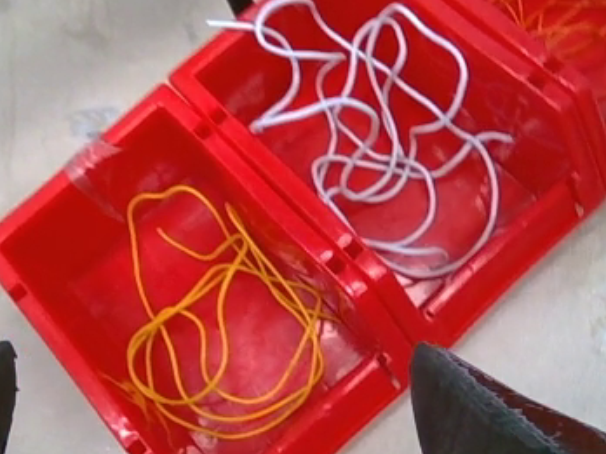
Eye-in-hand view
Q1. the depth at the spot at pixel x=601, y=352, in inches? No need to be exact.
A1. Its depth is about 14 in.

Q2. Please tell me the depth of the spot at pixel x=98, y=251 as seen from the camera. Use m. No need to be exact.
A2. Roughly 0.36 m from the viewpoint.

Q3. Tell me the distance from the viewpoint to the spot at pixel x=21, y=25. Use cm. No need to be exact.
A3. I'd say 43 cm.

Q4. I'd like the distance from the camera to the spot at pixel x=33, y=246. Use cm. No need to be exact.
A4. Somewhere near 32 cm.

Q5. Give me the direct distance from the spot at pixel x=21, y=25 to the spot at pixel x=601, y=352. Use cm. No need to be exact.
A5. 39 cm or so.

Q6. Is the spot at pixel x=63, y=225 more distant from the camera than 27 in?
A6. no

